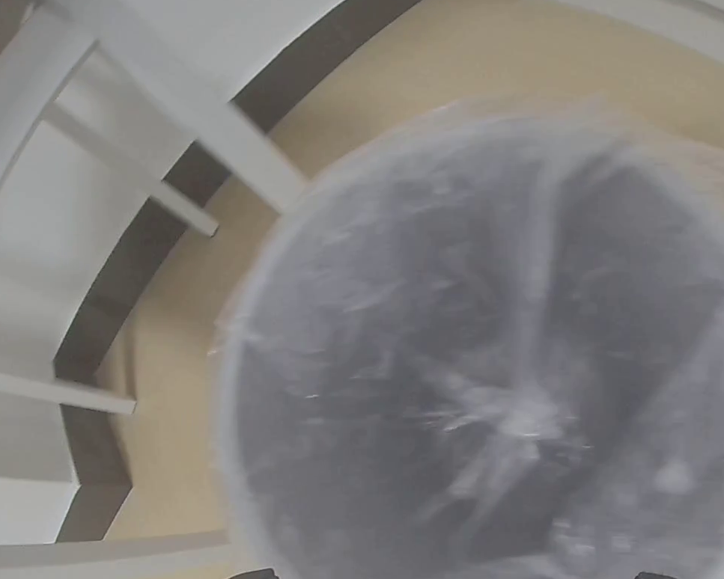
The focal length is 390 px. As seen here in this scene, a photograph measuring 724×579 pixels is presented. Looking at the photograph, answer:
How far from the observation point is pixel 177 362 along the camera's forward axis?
598mm

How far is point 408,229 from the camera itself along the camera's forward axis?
0.646 feet

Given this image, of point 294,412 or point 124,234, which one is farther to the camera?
point 124,234

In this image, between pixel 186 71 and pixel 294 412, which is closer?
pixel 294 412

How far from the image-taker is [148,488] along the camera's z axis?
53.4 cm

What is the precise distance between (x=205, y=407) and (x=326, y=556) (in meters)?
0.449

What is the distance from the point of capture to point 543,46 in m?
0.520

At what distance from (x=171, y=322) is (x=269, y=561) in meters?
0.585

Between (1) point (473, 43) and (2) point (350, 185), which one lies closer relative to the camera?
(2) point (350, 185)

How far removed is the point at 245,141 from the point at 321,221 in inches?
4.86

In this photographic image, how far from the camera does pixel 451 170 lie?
7.04 inches

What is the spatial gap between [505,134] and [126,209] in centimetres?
66.6

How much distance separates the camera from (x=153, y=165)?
25.08 inches

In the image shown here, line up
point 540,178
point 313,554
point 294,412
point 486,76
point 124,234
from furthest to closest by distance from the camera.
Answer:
point 124,234, point 486,76, point 294,412, point 540,178, point 313,554

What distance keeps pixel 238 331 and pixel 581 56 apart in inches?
23.29

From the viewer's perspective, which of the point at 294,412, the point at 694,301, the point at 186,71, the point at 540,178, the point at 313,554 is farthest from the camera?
the point at 186,71

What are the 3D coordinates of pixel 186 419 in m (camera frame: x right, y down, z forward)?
(-0.265, 0.177, 0.541)

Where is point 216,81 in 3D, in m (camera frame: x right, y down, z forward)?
(-0.245, -0.346, 0.625)

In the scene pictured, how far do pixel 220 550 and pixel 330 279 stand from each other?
321mm

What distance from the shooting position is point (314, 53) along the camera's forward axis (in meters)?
0.685

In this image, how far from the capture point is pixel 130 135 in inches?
23.14

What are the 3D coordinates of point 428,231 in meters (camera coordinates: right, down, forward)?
(0.032, -0.030, 0.196)

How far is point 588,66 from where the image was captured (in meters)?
0.467
